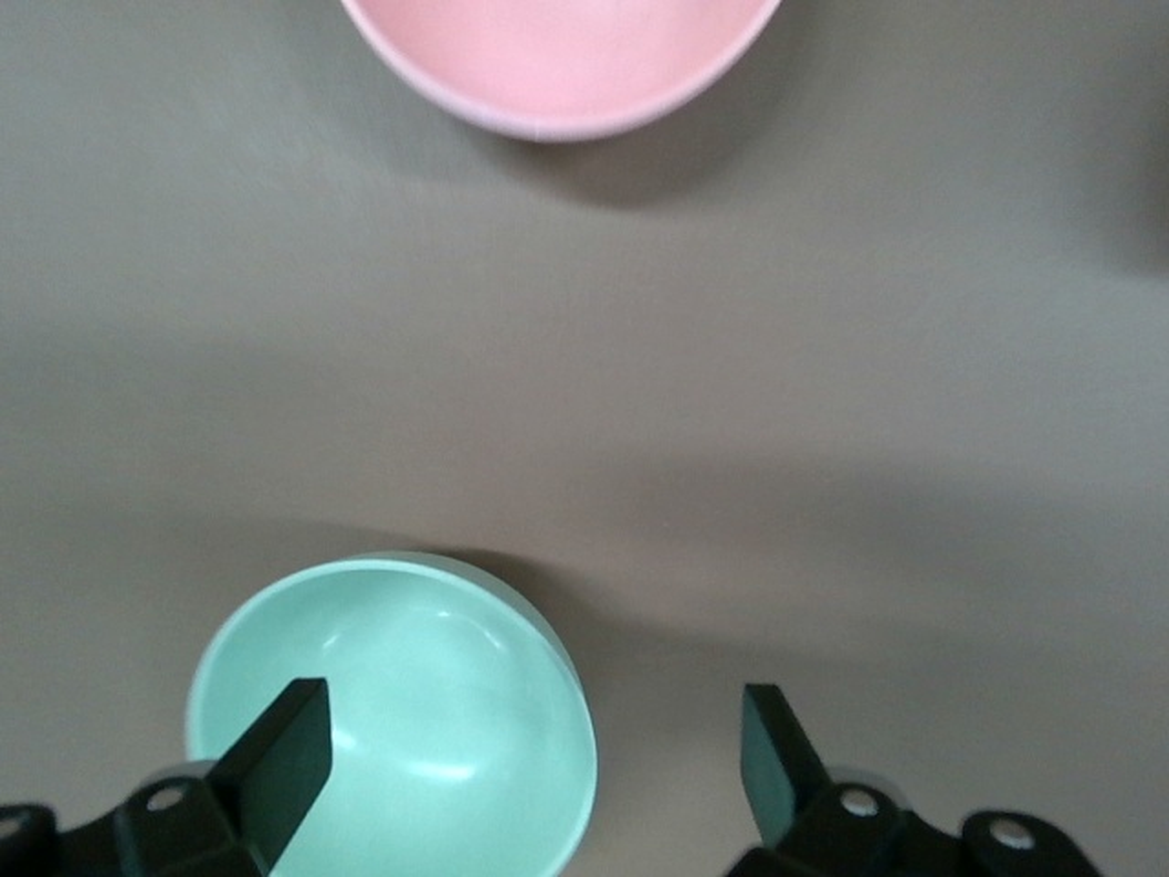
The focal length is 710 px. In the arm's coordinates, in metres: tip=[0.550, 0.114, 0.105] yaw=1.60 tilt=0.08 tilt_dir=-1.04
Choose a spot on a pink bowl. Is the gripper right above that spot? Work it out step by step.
Pink bowl: pixel (530, 68)
Going straight down, the gripper lands at: (576, 557)
Gap right in the picture ~ -0.011 m
Gap up in the picture ~ 0.166 m
Picture right, in the arm's axes = (cos(yaw), sin(yaw)) = (cos(1.60), sin(1.60)) = (-0.029, 1.000)
Picture up, in the arm's axes = (-sin(yaw), cos(yaw)) = (-1.000, -0.029)
Move = gap right * picture right + gap up * picture up = -0.011 * (-0.029, 1.000) + 0.166 * (-1.000, -0.029) = (-0.166, -0.016) m
Target = tip + move = (0.550, 0.114) + (-0.166, -0.016) = (0.384, 0.098) m
Distance to move = sqrt((-0.166)**2 + (-0.016)**2) = 0.167 m
Lined up (within 0.02 m)? 0.167 >= 0.02, so no
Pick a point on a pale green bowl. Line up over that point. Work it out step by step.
Pale green bowl: pixel (464, 748)
Going straight down, the gripper lands at: (576, 557)
Gap right in the picture ~ -0.045 m
Gap up in the picture ~ -0.079 m
Picture right, in the arm's axes = (cos(yaw), sin(yaw)) = (cos(1.60), sin(1.60)) = (-0.029, 1.000)
Picture up, in the arm's axes = (-sin(yaw), cos(yaw)) = (-1.000, -0.029)
Move = gap right * picture right + gap up * picture up = -0.045 * (-0.029, 1.000) + (-0.079) * (-1.000, -0.029) = (0.080, -0.043) m
Target = tip + move = (0.550, 0.114) + (0.080, -0.043) = (0.630, 0.071) m
Distance to move = sqrt(0.080**2 + (-0.043)**2) = 0.091 m
Lined up to begin with (within 0.02 m)? 0.091 >= 0.02, so no
